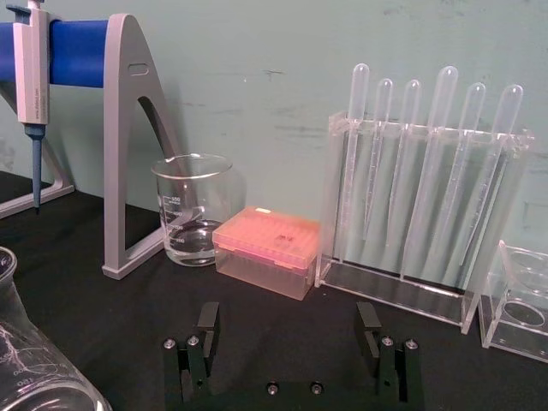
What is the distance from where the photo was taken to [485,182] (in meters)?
0.32

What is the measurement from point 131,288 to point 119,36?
262 millimetres

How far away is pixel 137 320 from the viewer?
1.077ft

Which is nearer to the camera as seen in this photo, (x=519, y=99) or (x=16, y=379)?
(x=16, y=379)

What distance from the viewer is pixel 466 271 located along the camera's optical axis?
36.8 centimetres

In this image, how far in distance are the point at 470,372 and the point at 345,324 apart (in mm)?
109

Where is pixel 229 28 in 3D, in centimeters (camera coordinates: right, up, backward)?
(-4.8, 20.2, -38.1)

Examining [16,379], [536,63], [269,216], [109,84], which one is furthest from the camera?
[269,216]

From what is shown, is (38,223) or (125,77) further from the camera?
(38,223)

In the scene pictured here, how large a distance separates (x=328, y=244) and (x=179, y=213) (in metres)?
0.17

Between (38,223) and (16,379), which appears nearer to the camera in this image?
(16,379)

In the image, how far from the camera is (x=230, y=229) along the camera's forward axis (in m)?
0.39

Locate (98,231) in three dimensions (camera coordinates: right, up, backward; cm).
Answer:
(-25.0, -3.7, -48.5)

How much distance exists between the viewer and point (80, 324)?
321mm

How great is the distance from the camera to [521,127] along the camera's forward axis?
0.30 m

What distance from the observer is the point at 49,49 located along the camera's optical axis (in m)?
0.37

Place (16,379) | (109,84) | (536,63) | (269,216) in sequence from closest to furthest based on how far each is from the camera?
(16,379) → (536,63) → (109,84) → (269,216)

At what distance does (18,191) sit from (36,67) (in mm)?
354

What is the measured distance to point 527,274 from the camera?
0.30 meters

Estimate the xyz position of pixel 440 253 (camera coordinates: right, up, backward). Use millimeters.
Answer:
(187, -52, -372)

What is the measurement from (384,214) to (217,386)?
0.25 metres

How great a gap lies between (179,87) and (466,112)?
1.105ft

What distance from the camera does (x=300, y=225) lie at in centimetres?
40.2
